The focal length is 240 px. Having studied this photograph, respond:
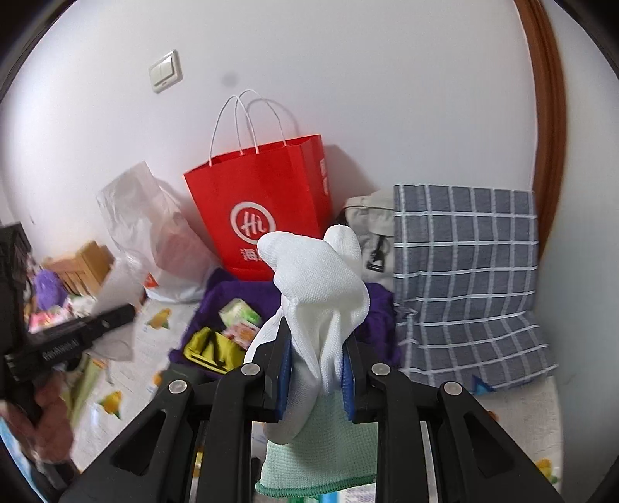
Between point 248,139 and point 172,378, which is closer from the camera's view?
point 172,378

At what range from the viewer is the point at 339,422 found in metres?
0.092

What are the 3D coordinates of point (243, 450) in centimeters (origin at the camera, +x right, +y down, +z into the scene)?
(-1.7, 4.6, 4.3)

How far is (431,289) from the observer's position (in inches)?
12.60

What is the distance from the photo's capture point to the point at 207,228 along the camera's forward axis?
1.430 ft

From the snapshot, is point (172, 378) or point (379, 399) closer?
point (379, 399)

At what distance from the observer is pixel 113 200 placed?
1.006ft

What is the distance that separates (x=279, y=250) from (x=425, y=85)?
16.75 inches

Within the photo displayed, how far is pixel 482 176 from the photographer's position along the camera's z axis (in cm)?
38.1

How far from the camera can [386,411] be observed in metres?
0.056

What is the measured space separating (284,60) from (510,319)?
610mm

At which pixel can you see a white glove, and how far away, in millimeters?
(321,294), 102 millimeters

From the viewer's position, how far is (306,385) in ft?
0.300

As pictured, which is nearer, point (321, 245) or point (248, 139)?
point (321, 245)

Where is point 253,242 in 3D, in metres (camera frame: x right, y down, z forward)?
(-0.112, -0.039, 0.425)

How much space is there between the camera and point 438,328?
0.328 metres

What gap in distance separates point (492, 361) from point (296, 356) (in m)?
0.318

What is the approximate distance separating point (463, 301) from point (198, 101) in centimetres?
62.8
